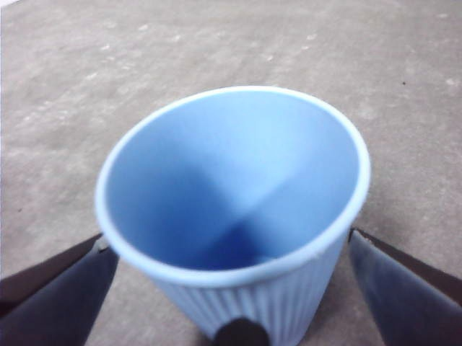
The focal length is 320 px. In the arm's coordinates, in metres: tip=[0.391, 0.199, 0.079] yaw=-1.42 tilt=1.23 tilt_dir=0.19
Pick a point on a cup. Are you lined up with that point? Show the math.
Cup: pixel (232, 194)
Going straight down, the gripper lands at: (246, 307)
Gap right in the image ~ -0.003 m
Gap up in the image ~ 0.026 m
Image right, in the arm's axes = (cos(yaw), sin(yaw)) = (cos(-1.42), sin(-1.42)) = (0.150, -0.989)
Image up, in the arm's axes = (-sin(yaw), cos(yaw)) = (0.989, 0.150)
Move = gap right * image right + gap up * image up = -0.003 * (0.150, -0.989) + 0.026 * (0.989, 0.150) = (0.025, 0.007) m
Target = tip + move = (0.391, 0.199) + (0.025, 0.007) = (0.416, 0.206) m
Length of the move = sqrt(0.025**2 + 0.007**2) = 0.026 m
Lined up (within 0.02 m)? 0.026 >= 0.02, so no
